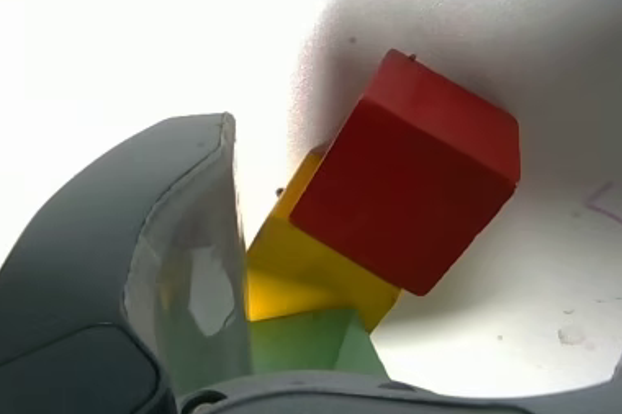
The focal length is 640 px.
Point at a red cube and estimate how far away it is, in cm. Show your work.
Location: (421, 166)
Edges: (338, 132), (489, 222)
Span in pixels = √((489 − 338)² + (222 − 132)²) = 176 px
True span ≈ 3.9 cm
Depth = focal length × true span / span in pixels = 640 × 3.9 / 176 = 14.2 cm
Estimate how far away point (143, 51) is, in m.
0.20
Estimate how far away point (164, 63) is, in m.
0.20
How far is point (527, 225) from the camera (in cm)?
18.4
